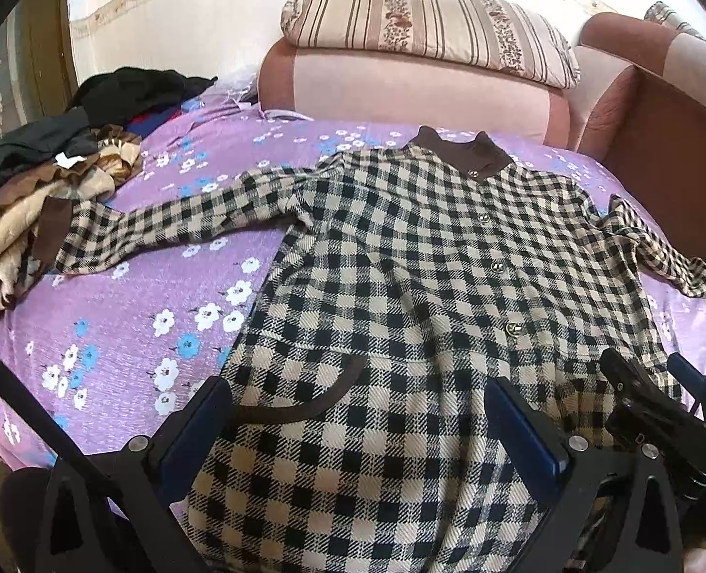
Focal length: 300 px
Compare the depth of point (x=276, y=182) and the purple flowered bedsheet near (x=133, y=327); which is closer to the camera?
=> The purple flowered bedsheet near (x=133, y=327)
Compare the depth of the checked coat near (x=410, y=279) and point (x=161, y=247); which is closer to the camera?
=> The checked coat near (x=410, y=279)
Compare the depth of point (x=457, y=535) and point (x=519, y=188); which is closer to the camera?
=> Point (x=457, y=535)
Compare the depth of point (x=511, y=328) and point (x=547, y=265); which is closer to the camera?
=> Point (x=511, y=328)
